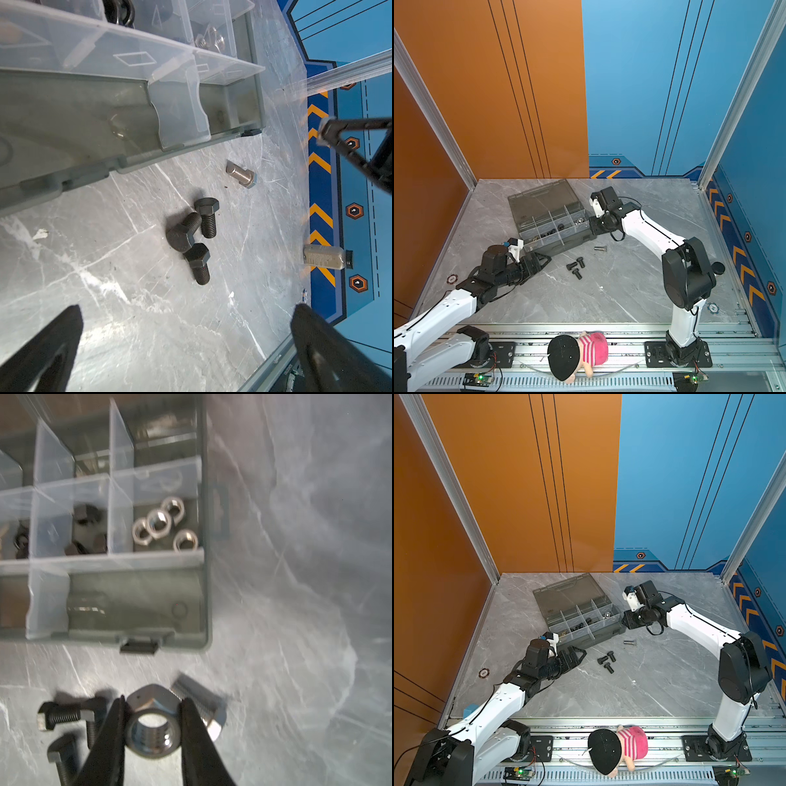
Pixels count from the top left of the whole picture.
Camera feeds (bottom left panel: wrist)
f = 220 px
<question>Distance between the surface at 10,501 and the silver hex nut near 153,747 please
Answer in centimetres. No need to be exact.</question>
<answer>24</answer>
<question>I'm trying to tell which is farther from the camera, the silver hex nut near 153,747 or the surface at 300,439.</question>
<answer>surface at 300,439</answer>
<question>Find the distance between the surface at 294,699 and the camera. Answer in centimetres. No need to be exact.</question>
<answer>20</answer>
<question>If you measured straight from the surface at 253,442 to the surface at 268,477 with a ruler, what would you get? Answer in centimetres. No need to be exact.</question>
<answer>4</answer>
